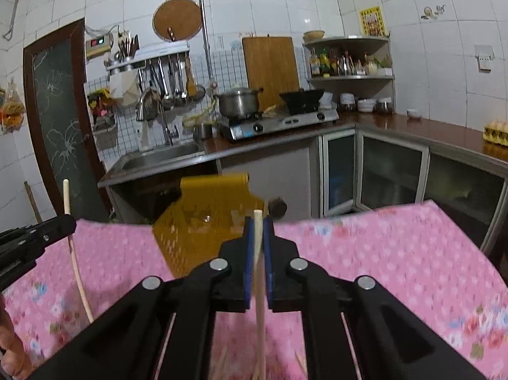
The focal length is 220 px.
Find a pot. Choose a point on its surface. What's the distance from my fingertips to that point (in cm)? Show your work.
Where the fingertips would meet: pixel (258, 224), depth ≈ 12.9 cm
Pot: pixel (239, 102), depth ≈ 122.8 cm
Ahead = object depth − fingertip depth = 122.8 − 12.9 = 109.9 cm
Right of the fingertips ≈ -10.3 cm
Down from the fingertips ≈ -39.7 cm
Straight-line distance = √(ahead² + right² + down²) = √(109.9² + (-10.3)² + (-39.7)²) = 117.3 cm
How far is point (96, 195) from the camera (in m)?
1.38
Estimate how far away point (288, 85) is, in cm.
167.2
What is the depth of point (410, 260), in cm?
27.6
